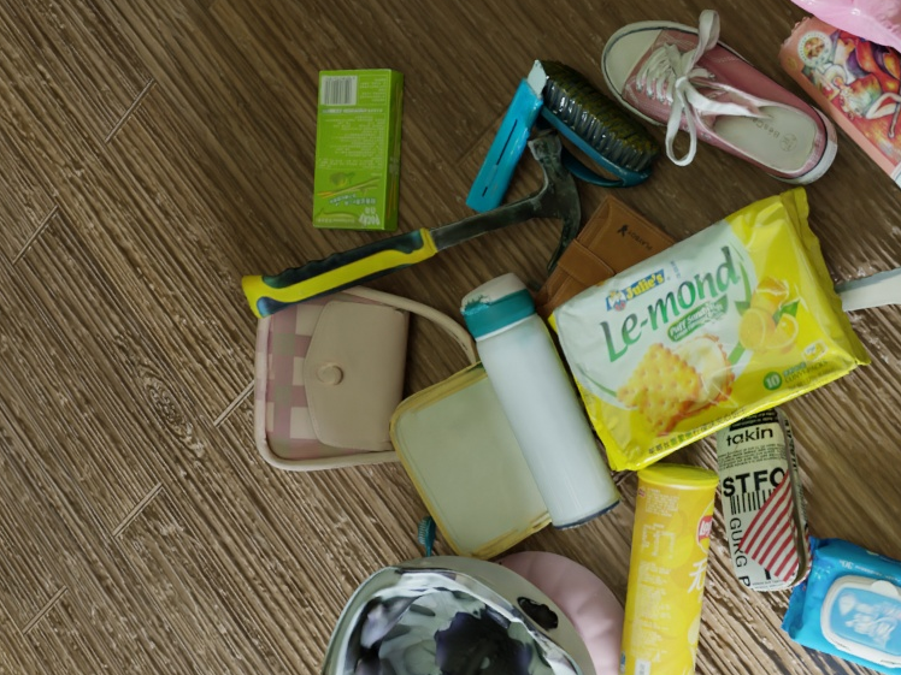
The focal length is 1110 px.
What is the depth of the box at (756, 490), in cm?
92.7
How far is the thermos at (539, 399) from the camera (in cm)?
97.2
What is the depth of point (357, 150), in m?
1.085
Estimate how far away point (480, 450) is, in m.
0.995
